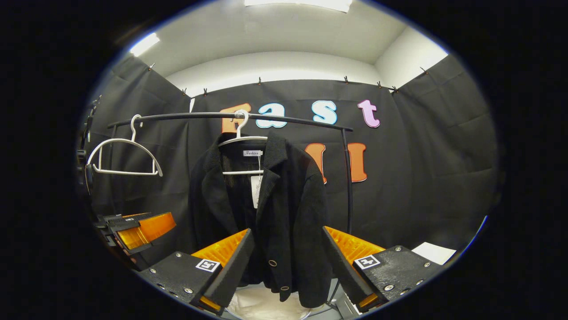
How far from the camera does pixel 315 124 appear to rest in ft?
1.62

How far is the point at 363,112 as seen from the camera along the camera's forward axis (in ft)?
3.21

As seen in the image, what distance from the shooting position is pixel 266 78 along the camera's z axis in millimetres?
1200

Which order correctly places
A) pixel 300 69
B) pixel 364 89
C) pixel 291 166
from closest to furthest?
pixel 291 166
pixel 364 89
pixel 300 69

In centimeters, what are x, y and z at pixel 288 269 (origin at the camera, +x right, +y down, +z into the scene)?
(0.9, 29.4, 25.6)

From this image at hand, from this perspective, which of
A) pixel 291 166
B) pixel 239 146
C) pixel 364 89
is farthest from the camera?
pixel 364 89

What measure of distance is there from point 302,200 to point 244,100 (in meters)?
1.14

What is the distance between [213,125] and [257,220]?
3.555 ft

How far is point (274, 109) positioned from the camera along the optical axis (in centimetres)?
107.2

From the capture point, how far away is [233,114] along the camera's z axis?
379 millimetres

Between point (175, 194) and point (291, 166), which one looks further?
point (175, 194)

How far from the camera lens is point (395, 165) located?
35.73 inches

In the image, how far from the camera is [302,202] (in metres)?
0.28

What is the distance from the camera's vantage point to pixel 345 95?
101.7 cm

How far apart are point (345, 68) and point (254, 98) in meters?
1.31

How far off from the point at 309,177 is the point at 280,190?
6.9cm

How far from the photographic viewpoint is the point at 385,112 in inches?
37.66

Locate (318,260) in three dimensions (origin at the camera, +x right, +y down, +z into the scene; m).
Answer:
(0.077, 0.249, 0.246)

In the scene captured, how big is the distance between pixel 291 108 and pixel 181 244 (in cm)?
152.1

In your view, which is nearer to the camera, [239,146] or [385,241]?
[239,146]

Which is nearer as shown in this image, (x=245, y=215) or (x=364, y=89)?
(x=245, y=215)

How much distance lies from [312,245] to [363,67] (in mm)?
2322

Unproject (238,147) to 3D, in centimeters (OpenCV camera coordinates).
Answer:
(-12.9, -4.9, 37.8)
